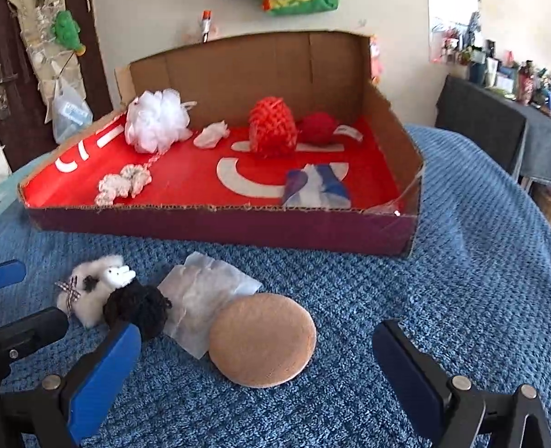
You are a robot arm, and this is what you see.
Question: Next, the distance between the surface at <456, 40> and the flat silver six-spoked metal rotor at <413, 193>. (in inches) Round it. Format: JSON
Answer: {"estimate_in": null}

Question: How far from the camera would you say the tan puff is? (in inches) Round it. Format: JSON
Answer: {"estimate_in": 5}

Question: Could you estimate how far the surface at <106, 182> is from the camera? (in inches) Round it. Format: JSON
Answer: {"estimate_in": 9}

